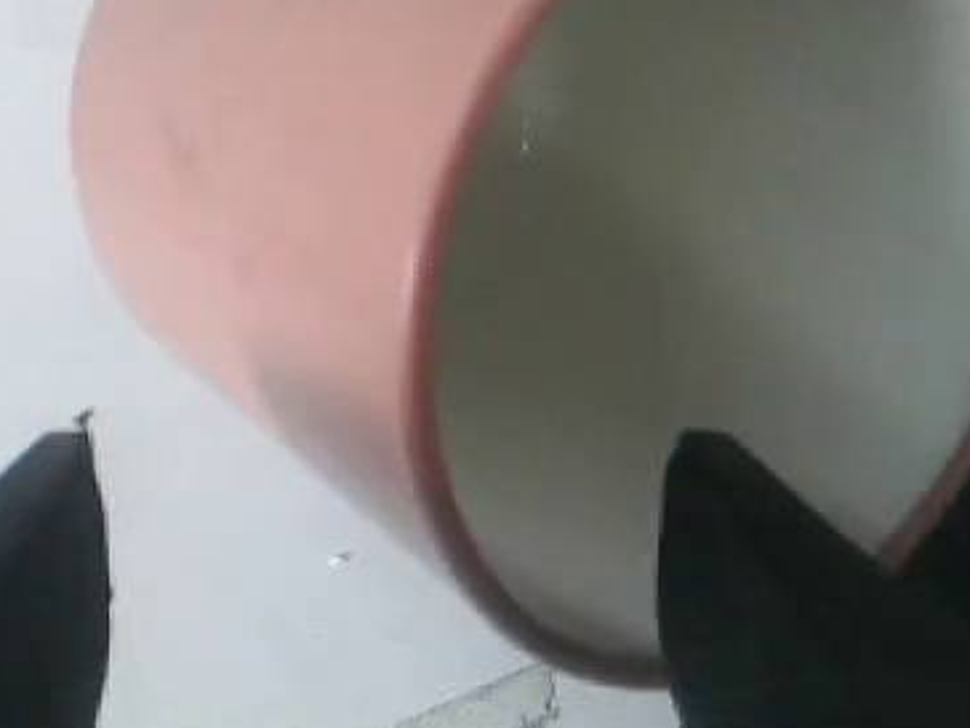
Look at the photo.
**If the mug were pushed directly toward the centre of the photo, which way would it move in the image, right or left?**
right

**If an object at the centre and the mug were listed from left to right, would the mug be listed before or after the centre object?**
before

